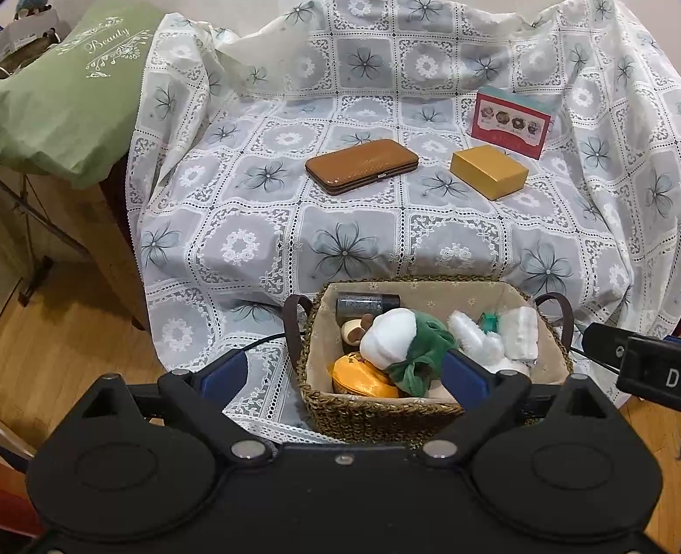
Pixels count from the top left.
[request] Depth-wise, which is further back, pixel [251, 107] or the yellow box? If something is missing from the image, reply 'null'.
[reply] pixel [251, 107]
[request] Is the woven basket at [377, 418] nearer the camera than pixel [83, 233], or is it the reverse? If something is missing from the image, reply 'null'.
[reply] the woven basket at [377, 418]
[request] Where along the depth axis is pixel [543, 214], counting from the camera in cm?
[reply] 36.9 cm
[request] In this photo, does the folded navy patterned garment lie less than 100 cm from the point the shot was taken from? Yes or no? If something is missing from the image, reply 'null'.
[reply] null
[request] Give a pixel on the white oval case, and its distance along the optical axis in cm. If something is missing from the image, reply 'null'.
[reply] null
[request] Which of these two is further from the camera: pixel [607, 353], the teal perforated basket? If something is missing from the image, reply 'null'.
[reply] null
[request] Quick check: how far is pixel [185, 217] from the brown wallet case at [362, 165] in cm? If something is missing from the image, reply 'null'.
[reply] 24.5 cm
